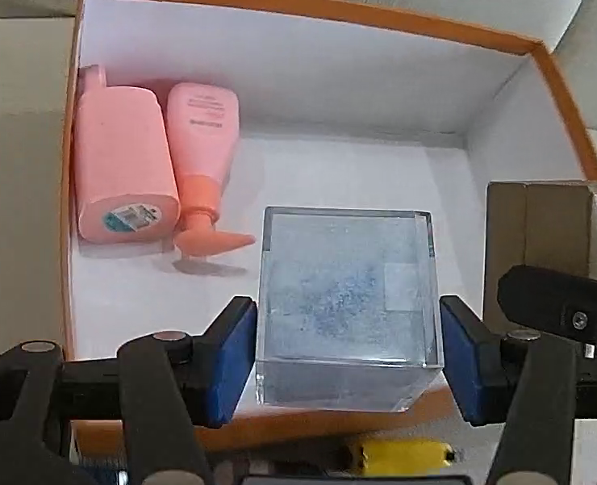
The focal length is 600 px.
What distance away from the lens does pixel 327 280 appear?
13.8cm

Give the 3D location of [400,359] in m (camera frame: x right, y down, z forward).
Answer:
(0.021, 0.025, 0.128)

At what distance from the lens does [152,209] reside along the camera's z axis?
303 mm

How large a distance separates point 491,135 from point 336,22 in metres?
0.16

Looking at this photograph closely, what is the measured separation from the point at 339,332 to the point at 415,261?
0.03 meters

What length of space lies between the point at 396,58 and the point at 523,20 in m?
0.19

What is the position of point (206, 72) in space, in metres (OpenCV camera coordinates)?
(-0.053, -0.095, 0.334)

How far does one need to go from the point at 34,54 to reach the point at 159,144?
0.430ft

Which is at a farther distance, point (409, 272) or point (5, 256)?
point (5, 256)

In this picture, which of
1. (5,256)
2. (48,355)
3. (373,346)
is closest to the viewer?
(48,355)

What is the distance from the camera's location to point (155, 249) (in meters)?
0.33

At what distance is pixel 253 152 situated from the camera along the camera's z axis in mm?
384

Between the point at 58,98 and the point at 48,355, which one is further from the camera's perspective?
the point at 58,98

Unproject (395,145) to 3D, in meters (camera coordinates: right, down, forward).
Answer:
(0.069, -0.068, 0.424)

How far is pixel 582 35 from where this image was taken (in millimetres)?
487

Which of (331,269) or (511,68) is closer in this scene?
(331,269)

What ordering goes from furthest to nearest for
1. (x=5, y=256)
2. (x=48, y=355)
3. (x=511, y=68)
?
(x=511, y=68) > (x=5, y=256) > (x=48, y=355)

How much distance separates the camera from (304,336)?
0.430 feet

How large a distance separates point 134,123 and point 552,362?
26.0 centimetres

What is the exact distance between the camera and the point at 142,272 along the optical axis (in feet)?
1.08

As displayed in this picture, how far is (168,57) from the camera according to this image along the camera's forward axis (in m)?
0.32

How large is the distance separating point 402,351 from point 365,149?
0.30 meters

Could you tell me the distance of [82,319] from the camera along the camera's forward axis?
0.31 m
